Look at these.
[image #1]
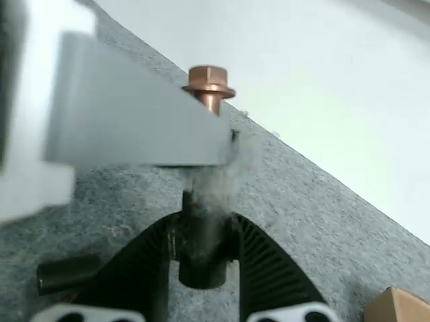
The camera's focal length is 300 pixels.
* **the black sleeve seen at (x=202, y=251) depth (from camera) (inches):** 4
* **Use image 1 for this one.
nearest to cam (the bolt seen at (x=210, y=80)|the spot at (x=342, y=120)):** bolt seen at (x=210, y=80)
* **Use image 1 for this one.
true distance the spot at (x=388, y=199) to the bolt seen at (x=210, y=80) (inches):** 16
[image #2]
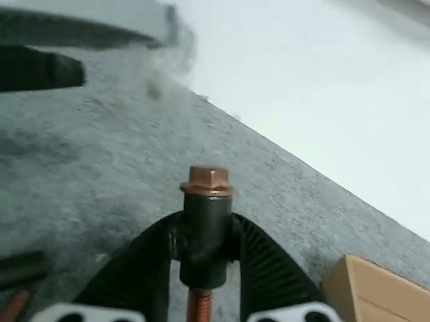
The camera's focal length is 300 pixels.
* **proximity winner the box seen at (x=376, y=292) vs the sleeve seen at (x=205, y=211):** sleeve
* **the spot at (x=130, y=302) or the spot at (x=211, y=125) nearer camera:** spot at (x=130, y=302)
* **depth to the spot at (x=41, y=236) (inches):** 8
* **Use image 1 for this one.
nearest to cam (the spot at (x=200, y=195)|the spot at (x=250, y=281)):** spot at (x=250, y=281)
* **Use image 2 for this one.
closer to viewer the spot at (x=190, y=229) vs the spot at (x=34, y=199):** spot at (x=190, y=229)
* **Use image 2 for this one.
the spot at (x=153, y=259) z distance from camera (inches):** 4
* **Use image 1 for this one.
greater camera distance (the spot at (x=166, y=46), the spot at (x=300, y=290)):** spot at (x=166, y=46)
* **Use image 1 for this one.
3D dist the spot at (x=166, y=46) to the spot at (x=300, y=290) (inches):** 21
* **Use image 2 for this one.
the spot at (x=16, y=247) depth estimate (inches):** 8
